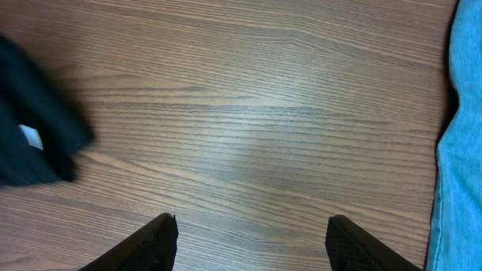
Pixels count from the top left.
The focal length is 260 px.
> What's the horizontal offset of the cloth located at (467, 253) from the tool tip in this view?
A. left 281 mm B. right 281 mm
B. right 281 mm
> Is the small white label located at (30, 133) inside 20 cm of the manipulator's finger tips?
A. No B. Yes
A. No
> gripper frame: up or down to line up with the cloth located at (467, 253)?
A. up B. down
B. down
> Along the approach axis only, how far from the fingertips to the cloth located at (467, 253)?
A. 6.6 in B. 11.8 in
A. 6.6 in
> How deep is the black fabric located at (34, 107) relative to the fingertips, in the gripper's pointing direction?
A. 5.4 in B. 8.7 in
B. 8.7 in
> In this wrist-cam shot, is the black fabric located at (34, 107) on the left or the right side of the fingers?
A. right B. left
B. left
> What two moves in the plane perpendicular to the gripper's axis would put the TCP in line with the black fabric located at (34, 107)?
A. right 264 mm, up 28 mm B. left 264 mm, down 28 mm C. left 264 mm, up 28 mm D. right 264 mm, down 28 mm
B. left 264 mm, down 28 mm
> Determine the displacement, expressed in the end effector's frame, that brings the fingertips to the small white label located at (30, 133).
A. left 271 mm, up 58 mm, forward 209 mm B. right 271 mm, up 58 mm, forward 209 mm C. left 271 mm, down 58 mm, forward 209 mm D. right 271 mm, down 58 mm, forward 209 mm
C. left 271 mm, down 58 mm, forward 209 mm
